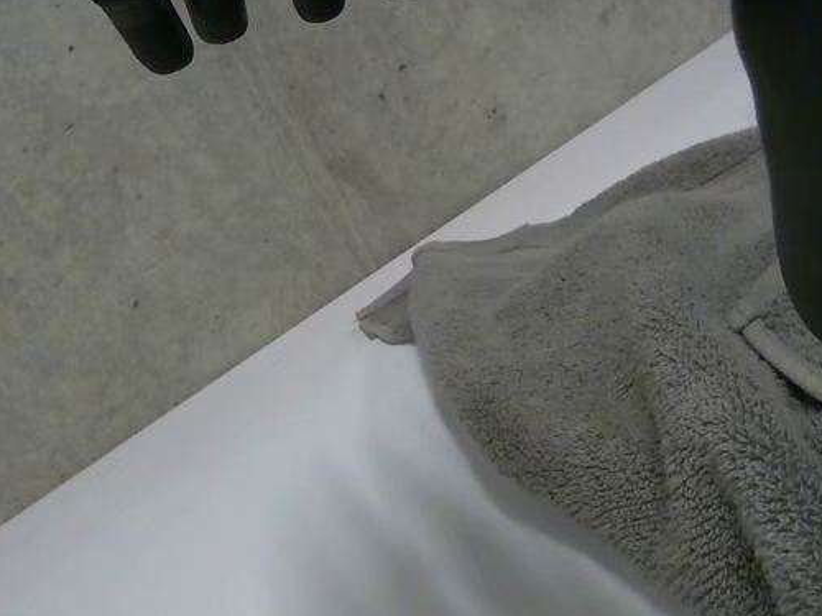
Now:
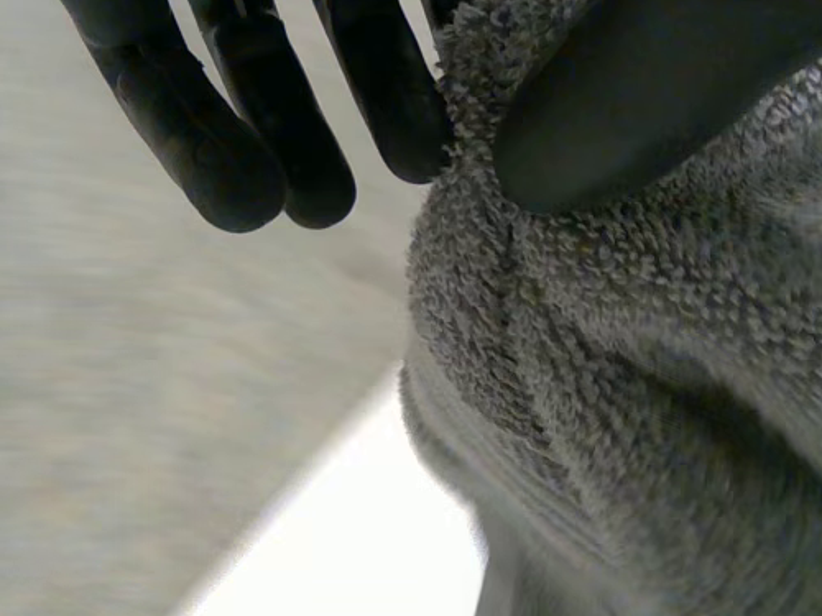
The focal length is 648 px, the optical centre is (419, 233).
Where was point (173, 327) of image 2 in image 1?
[143, 172]
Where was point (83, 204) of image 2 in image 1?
[80, 27]
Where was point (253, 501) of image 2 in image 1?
[186, 368]
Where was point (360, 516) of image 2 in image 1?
[294, 378]
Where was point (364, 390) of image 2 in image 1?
[319, 285]
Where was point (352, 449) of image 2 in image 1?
[296, 334]
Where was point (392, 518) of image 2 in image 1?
[326, 375]
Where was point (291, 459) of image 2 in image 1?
[233, 334]
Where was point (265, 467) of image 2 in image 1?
[205, 336]
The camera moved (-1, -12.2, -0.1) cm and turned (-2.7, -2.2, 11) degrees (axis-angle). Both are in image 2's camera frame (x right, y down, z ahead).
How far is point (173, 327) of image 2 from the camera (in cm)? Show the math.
Same point in image 1: (143, 172)
Lens distortion: small
Corrected for the turn = (143, 172) rotated by (2.7, 2.2, -11) degrees = (162, 193)
Disparity in y = 193 - 327 = -134 px
Pixels from centre = 193 - 233 = -40 px
Depth = (focal length * move down - pixels from centre * move ahead) / disparity = (648 * (-12.2) - (-40) * (-0.1)) / (-134) = (-7905.6 - 4) / (-134) = -7909.6 / (-134) = 59.0 cm
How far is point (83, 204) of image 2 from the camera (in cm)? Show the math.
Same point in image 1: (80, 27)
Lens distortion: small
Corrected for the turn = (80, 27) rotated by (2.7, 2.2, -11) degrees = (71, 64)
Disparity in y = 64 - 204 = -140 px
Pixels from centre = 64 - 233 = -169 px
Depth = (focal length * move down - pixels from centre * move ahead) / disparity = (648 * (-12.2) - (-169) * (-0.1)) / (-140) = (-7905.6 - 16.9) / (-140) = -7922.5 / (-140) = 56.6 cm
